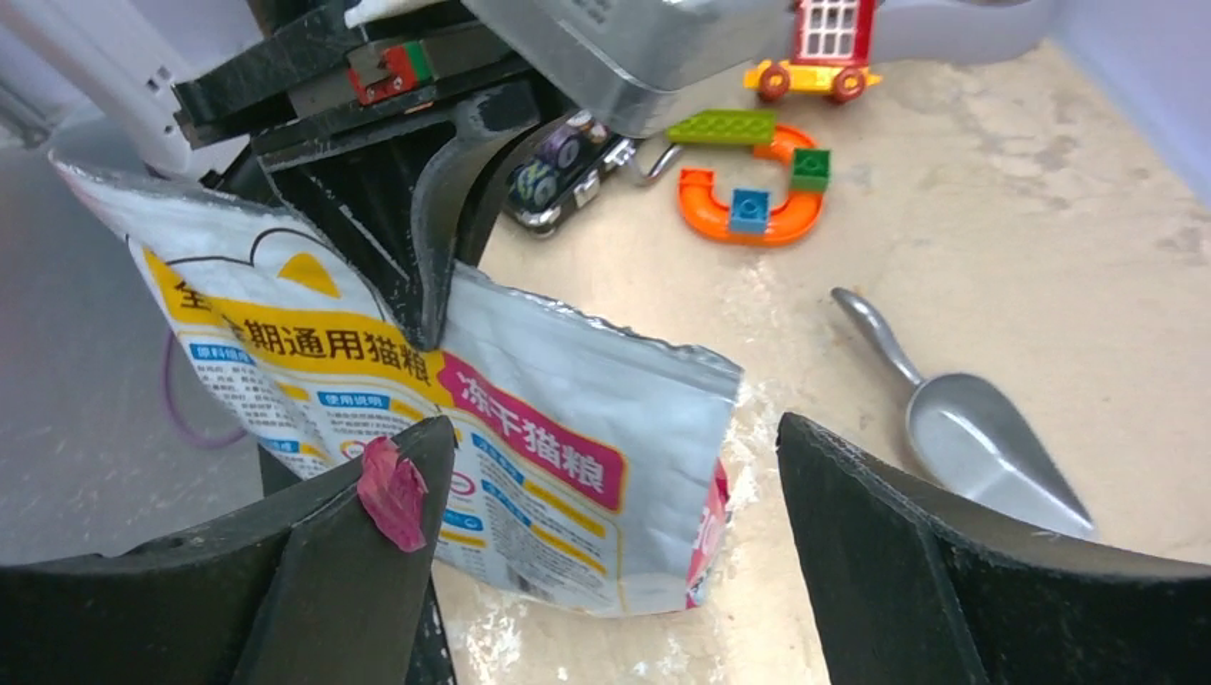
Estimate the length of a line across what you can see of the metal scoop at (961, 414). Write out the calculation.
Real size ≈ 7.2 cm
Endpoints: (915, 452), (995, 387)
Size in the image = √((995 − 915)² + (452 − 387)²) = 103 px
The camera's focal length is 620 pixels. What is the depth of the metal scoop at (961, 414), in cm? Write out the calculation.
Depth = focal length × real size ÷ size in the image = 620 × 7.2 ÷ 103 = 43.3 cm
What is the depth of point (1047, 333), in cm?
48.9
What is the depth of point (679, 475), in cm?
19.3
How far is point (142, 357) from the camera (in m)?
0.541
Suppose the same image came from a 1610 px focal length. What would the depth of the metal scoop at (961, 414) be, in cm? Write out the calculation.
Depth = focal length × real size ÷ size in the image = 1610 × 7.2 ÷ 103 = 112.5 cm
